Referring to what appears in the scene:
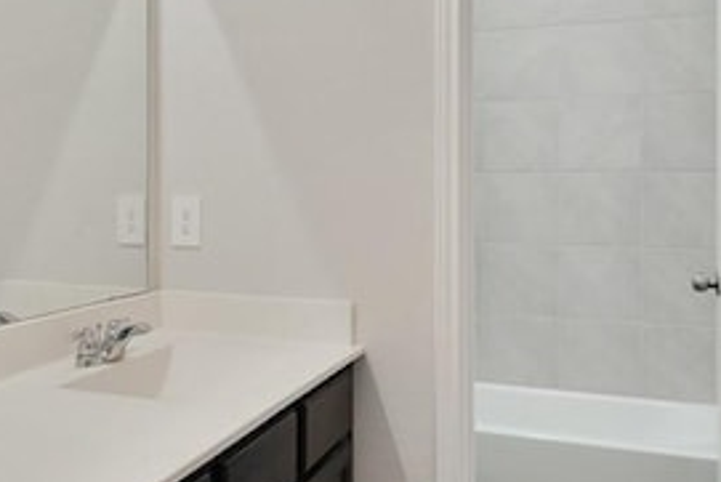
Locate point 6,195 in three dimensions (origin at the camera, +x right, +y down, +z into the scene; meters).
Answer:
(-0.75, -0.09, 1.67)

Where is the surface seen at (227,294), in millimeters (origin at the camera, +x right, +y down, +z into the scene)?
(-346, 134, 2130)

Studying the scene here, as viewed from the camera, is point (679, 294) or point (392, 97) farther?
point (679, 294)

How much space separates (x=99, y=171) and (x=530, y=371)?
2.13 m

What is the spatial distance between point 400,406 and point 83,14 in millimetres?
1193

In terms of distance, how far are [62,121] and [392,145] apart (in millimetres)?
773

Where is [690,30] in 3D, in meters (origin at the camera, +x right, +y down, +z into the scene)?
(1.20, -0.79, 3.33)

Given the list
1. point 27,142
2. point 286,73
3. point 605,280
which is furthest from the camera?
point 605,280

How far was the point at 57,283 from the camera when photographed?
1.81m

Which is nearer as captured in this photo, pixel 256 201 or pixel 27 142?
pixel 27 142

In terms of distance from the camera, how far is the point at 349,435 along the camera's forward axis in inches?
80.0

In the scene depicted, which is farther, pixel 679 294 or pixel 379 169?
pixel 679 294

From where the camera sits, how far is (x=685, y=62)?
3347mm

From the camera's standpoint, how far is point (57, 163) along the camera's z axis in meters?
1.84

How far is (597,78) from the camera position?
3436mm

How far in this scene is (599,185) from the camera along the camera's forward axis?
346 centimetres

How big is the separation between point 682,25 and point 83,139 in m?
2.39

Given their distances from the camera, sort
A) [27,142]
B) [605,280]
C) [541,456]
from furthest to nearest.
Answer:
[605,280] → [541,456] → [27,142]

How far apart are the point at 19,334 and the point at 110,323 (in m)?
0.26

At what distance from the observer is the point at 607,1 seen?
341cm

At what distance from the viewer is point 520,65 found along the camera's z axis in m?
3.52

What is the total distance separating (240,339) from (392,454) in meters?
0.45

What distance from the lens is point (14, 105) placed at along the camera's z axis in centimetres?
169
